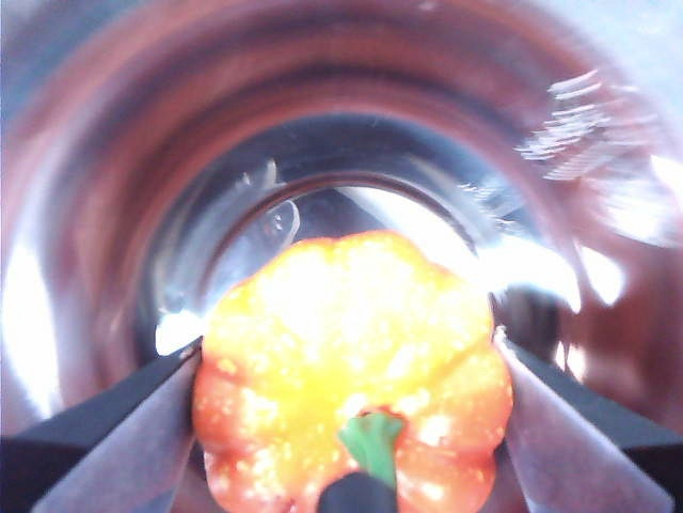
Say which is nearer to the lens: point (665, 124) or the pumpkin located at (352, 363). the pumpkin located at (352, 363)
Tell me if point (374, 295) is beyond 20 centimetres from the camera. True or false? false
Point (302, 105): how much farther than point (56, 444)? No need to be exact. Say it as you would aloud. ten centimetres
